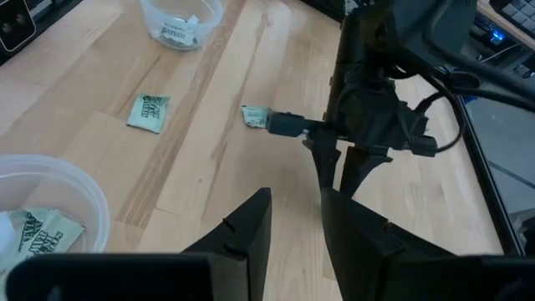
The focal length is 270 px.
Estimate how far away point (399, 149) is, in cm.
24.7
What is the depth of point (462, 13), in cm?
19.1
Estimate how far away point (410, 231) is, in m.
0.381
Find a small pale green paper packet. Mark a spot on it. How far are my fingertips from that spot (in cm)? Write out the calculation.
Where the fingertips would meet: at (295, 198), depth ≈ 10.9 cm
Small pale green paper packet: at (147, 114), depth ≈ 29.8 cm
Ahead = object depth − fingertip depth = 29.8 − 10.9 = 18.9 cm
Right of the fingertips ≈ -14.5 cm
Down from the fingertips ≈ -6.1 cm
Total distance = √(ahead² + right² + down²) = √(18.9² + (-14.5)² + (-6.1)²) = 24.6 cm
